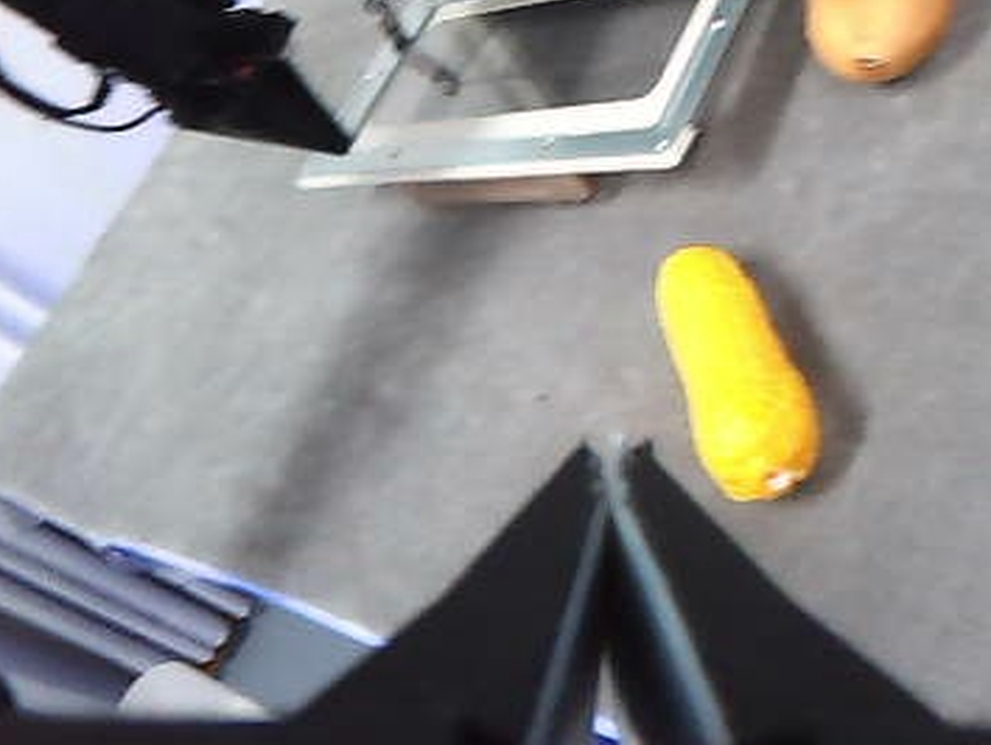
How far from the tips of my gripper is the yellow corn cob at <751, 407>? Give it in centimetres.
=> Around 33.5 cm.
